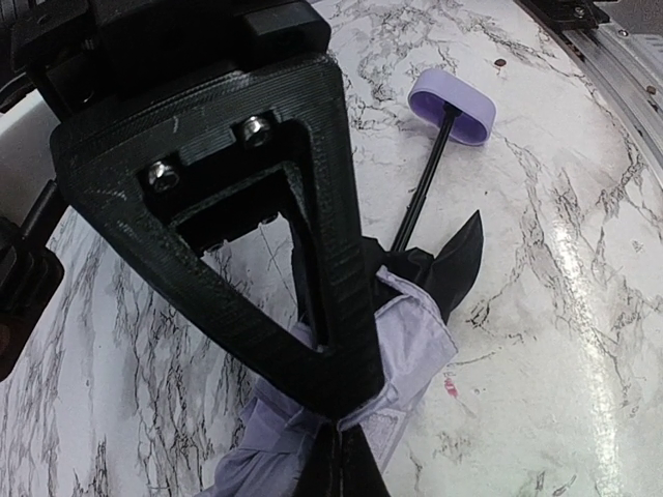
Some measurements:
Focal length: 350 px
- tool-frame move to the thin black shaft at [452, 113]: right 6.4 centimetres; up 8.5 centimetres; forward 13.8 centimetres
- distance from fingertips to the lavender fabric at [265, 466]: 2.5 centimetres
